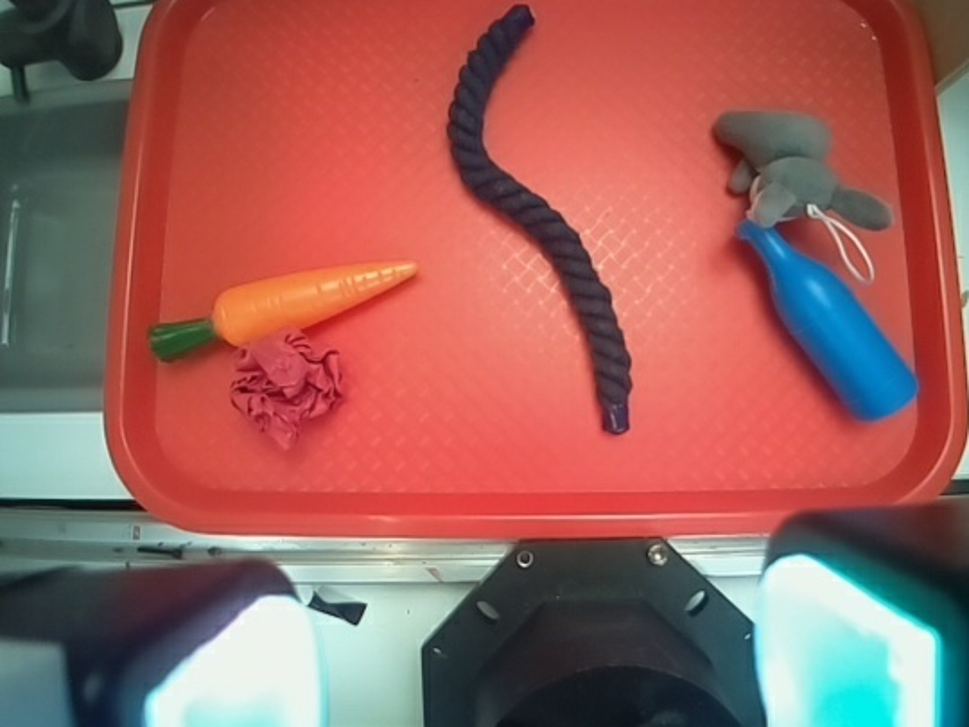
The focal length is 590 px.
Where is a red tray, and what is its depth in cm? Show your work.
Location: (541, 496)
Edge pixels: (117, 236), (951, 236)
Span in the image = 951 - 117 = 834 px
Physical span ~ 40.5 cm
Distance = focal length * physical span / span in the image = 590 * 40.5 / 834 = 28.7 cm
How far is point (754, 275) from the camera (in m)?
0.288
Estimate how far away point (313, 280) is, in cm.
26.5
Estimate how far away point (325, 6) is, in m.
0.299
